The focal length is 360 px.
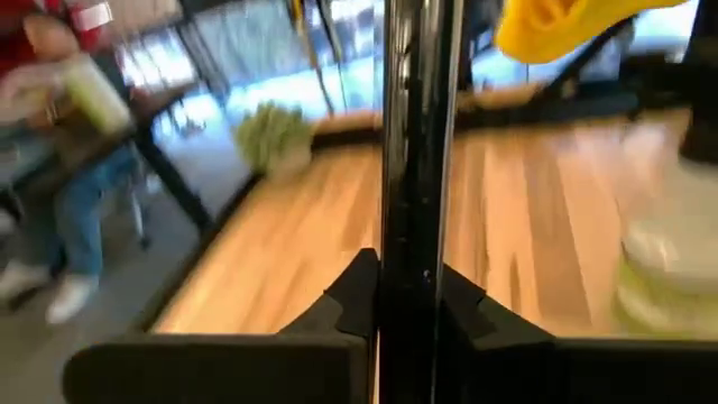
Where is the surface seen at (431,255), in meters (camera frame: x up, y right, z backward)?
(-0.010, 0.014, -0.074)

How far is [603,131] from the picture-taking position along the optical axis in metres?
0.613

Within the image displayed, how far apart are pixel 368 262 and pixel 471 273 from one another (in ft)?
1.267

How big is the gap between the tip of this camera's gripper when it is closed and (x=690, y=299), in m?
0.263

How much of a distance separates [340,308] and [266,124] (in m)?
0.656

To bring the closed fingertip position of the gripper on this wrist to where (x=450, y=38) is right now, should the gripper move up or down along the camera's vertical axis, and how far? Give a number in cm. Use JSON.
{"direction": "up", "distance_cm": 4.9}

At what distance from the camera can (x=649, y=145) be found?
0.554m

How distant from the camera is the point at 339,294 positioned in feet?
0.252

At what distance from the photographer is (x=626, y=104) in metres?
0.636

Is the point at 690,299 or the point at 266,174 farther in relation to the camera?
the point at 266,174

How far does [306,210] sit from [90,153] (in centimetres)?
100.6

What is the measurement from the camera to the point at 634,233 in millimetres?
265

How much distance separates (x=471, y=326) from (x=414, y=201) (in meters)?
0.025

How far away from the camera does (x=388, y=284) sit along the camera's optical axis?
0.075 m

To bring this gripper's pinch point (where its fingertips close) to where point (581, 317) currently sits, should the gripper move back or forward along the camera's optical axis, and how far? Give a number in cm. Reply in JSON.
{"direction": "forward", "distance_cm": 26.4}

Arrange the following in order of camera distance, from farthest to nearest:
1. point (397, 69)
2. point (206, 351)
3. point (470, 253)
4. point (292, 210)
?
point (292, 210)
point (470, 253)
point (397, 69)
point (206, 351)

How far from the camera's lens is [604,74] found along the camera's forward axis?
0.699m

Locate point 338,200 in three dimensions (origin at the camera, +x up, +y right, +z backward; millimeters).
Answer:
(10, -43, -646)

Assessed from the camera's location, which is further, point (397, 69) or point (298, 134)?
point (298, 134)

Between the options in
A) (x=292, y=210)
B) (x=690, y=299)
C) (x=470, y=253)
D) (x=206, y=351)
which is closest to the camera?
(x=206, y=351)

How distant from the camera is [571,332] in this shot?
36.3 centimetres

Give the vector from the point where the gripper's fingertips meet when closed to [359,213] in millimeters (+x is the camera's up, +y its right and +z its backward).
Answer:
(6, -15, -489)

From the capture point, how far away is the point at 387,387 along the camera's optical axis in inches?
3.09

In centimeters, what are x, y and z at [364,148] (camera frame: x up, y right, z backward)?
(12.0, 0.4, -76.4)

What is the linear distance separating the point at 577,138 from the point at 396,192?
2.166 ft

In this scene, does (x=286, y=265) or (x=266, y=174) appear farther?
(x=266, y=174)

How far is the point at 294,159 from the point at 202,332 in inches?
14.43
